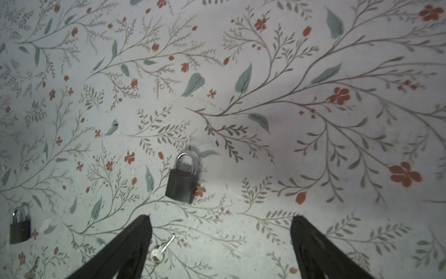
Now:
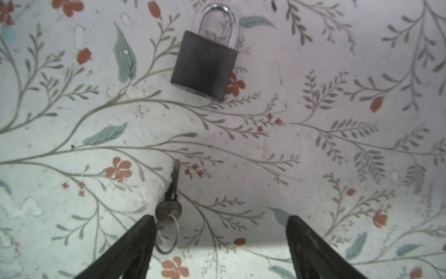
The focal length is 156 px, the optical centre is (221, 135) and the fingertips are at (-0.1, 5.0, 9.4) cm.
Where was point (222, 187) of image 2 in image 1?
[198, 255]
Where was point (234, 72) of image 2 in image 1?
[199, 182]
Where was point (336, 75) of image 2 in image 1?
[264, 179]
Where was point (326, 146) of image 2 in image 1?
[265, 231]
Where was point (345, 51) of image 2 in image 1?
[267, 162]
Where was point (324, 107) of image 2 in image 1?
[258, 201]
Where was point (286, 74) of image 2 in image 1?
[229, 181]
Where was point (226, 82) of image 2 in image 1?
[191, 192]
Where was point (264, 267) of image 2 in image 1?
out of view
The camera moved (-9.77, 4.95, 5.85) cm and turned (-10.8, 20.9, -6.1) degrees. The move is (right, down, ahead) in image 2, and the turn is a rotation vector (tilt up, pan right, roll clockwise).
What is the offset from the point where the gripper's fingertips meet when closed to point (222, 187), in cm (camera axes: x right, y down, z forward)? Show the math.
Same point in image 1: (198, 255)
Lens distortion: small
Without the rotation = (198, 255) rotated by (10.8, -20.9, 6.1) degrees = (129, 220)
Parallax in x = 129 - 222 = -93 px
Pixels from centre = 129 - 221 = -92 px
Depth = (focal length × move right - pixels from centre × move ahead) / parallax = (156 × (-9.77) - (-92) × 5.85) / (-93) = (-1524.12 - (-538.2)) / (-93) = -985.92 / (-93) = 10.6 cm
Right of the camera ≈ 0.1 cm
Down from the camera ≈ 3.3 cm
Offset = (right, down, depth) - fingertips = (0.1, 3.3, 10.6) - (-0.1, 5.0, 9.4) = (0.2, -1.7, 1.2) cm
Is that point where the fingertips would close? no
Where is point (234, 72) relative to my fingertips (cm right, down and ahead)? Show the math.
Same point in image 1: (199, 182)
Lens distortion: small
Without the rotation = (199, 182) rotated by (10.8, -20.9, 6.1) degrees = (133, 149)
Parallax in x = 133 - 234 = -101 px
Pixels from centre = 133 - 221 = -88 px
Depth = (focal length × move right - pixels from centre × move ahead) / parallax = (156 × (-9.77) - (-88) × 5.85) / (-101) = (-1524.12 - (-514.8)) / (-101) = -1009.32 / (-101) = 10.0 cm
Right of the camera ≈ 0.8 cm
Down from the camera ≈ -3.8 cm
Offset = (right, down, depth) - fingertips = (0.8, -3.8, 10.0) - (-0.1, 5.0, 9.4) = (0.9, -8.8, 0.6) cm
Is that point where the fingertips would close? no
